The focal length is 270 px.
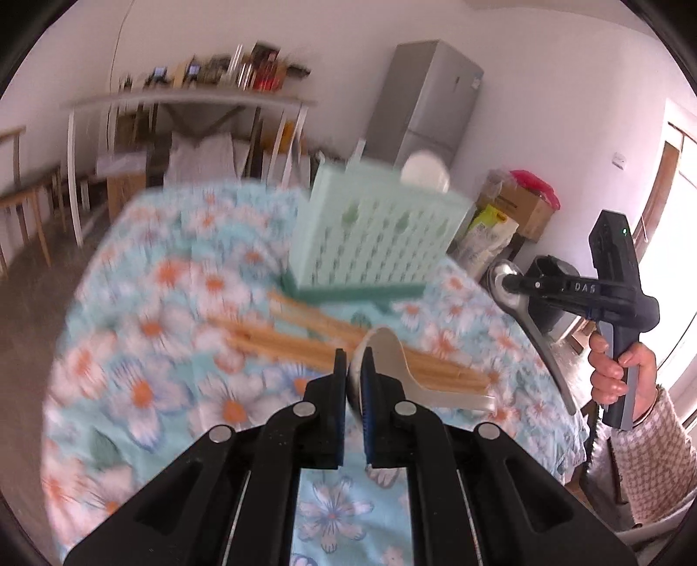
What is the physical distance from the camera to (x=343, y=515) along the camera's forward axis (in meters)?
0.115

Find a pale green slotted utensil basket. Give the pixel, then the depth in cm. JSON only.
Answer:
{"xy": [375, 244], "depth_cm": 25.6}

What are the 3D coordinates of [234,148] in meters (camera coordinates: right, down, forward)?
(-0.672, -0.857, 1.316)

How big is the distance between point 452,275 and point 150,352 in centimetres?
40.6

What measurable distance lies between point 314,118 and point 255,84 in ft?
2.837

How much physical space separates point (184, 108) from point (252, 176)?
82.8 cm

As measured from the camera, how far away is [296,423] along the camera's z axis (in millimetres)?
70

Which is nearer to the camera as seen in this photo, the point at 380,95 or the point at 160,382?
the point at 160,382

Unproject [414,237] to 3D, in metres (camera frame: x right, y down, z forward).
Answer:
(0.069, -0.059, 0.269)

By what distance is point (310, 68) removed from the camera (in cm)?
153.0

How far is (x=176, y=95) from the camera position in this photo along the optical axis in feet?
2.170

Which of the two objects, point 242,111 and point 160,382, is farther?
point 242,111

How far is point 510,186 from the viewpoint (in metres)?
1.369

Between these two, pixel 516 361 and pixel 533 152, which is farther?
pixel 533 152

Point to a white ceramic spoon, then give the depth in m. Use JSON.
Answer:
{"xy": [392, 362], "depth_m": 0.139}

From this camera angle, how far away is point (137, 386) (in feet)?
0.422

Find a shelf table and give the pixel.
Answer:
(187,100)

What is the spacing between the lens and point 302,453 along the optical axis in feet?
0.214

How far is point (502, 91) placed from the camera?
1.468 metres

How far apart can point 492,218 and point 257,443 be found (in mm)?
1722
